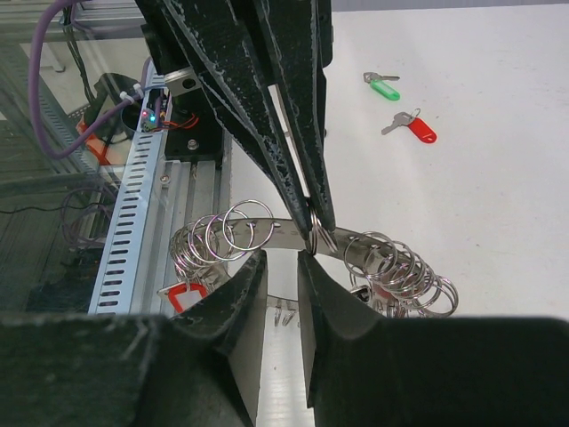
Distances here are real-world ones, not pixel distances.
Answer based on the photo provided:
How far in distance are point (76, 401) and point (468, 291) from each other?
0.353m

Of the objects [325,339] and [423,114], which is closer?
[325,339]

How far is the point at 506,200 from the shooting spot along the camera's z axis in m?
0.381

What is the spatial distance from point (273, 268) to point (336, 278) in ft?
0.201

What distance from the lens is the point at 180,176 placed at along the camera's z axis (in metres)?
0.404

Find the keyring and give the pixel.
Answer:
(312, 233)

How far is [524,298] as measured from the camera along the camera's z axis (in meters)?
0.318

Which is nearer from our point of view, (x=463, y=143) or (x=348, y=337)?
(x=348, y=337)

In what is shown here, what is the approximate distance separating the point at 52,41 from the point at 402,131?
0.671m

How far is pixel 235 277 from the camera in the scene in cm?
10.9

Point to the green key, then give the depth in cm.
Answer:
(384, 87), 48.8 cm

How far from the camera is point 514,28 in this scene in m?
0.585

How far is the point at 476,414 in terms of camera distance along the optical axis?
29mm

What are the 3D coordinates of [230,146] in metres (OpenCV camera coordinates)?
(-0.068, -0.086, 0.428)

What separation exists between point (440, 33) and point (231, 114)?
576 mm

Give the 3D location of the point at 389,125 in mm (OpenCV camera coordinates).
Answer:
(135, -117, 448)

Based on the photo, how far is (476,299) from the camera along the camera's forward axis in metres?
0.318

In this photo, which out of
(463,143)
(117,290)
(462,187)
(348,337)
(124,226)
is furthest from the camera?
(463,143)

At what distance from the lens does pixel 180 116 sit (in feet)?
1.470
